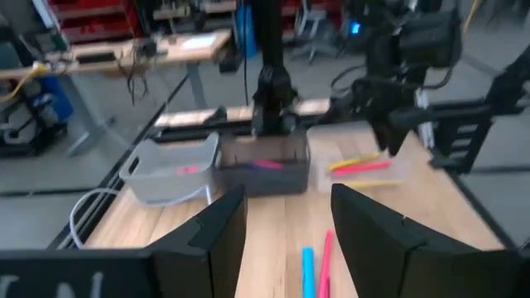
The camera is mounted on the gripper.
Which horizontal and vertical shift centers the end effector on the blue marker near [308, 264]? (in cm) A rough figure will do. Return JSON. Positive means right and up.
=> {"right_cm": 5, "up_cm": -25}
Please estimate how far the blue marker near [308, 264] lies ahead of the gripper tips along its pointing axis. (in cm) A rough figure will do. Return JSON.
=> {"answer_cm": 23}
The pink marker near [323, 281] on the left side of the tool? Return JSON.
=> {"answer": false}
Along the direction of approach, how far does the pink marker near [323, 281] lie ahead of the tips? (in cm) A rough figure will do. Return JSON.
=> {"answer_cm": 21}
Where does the pink marker near [323, 281] lie vertically with respect to the gripper's line of approach, according to the wrist camera? (in cm) A rough figure will do. Return JSON. Count up as positive.
=> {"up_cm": -26}
